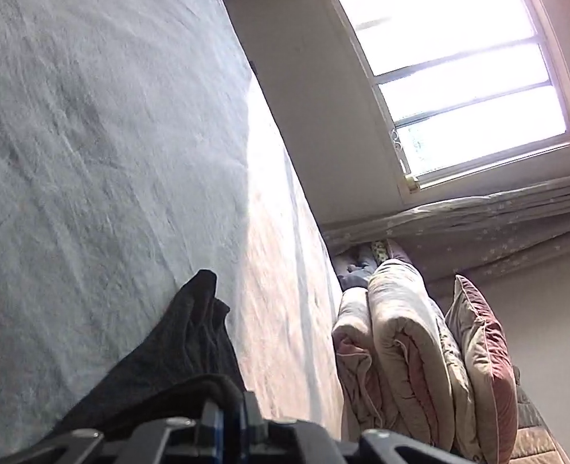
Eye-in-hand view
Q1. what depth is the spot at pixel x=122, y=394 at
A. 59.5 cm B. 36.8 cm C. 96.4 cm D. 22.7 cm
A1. D. 22.7 cm

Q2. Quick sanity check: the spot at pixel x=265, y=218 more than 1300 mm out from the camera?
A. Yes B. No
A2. B. No

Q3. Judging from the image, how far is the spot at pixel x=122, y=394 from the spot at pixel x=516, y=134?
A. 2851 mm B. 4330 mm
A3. A. 2851 mm

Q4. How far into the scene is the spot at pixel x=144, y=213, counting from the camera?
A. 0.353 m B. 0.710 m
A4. A. 0.353 m

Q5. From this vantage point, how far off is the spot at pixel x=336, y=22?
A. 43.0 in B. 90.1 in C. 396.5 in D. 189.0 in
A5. B. 90.1 in

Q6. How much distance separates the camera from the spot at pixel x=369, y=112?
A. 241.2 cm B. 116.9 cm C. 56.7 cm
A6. A. 241.2 cm

